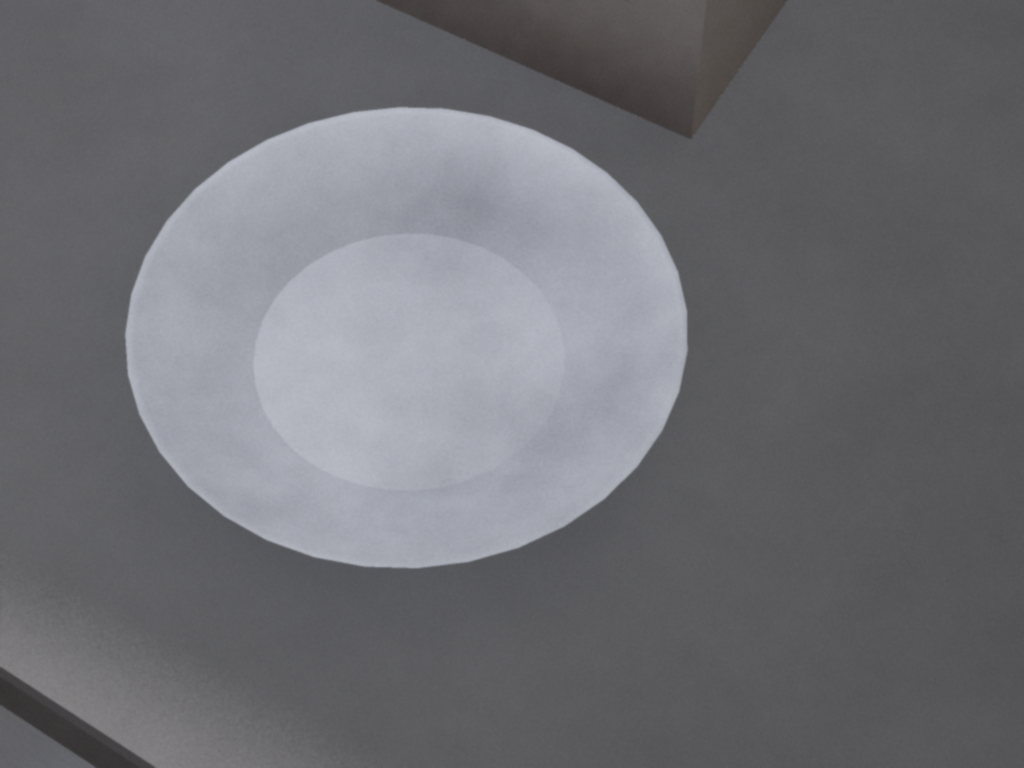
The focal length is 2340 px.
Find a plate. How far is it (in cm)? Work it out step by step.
Pixel: (406, 337)
Endpoints: (126, 338), (686, 338)
Span in pixels = 686 - 126 = 560 px
Physical span ≈ 17.5 cm
Distance from the camera = focal length * physical span / span in pixels = 2340 * 17.5 / 560 = 73.1 cm
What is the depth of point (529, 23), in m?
0.808
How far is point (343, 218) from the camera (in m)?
0.780
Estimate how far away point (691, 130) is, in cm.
80.5
